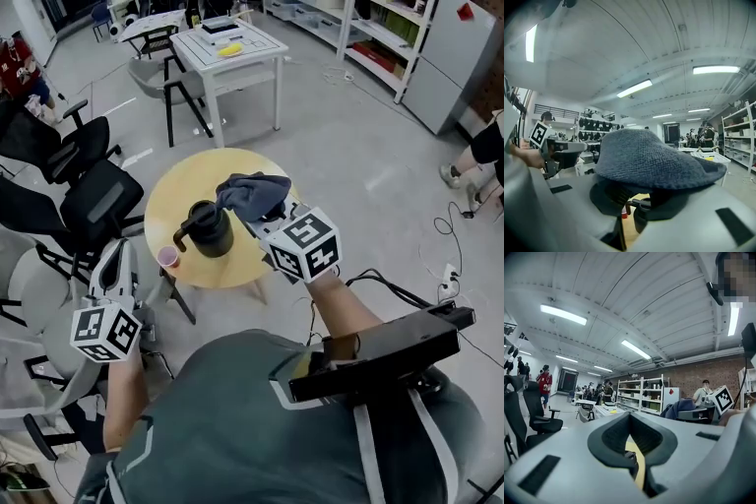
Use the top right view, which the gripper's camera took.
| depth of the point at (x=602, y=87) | 2.51 meters |
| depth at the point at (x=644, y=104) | 3.74 meters |
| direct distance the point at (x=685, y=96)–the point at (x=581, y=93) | 4.28 meters |
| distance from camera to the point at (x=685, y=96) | 2.50 meters |
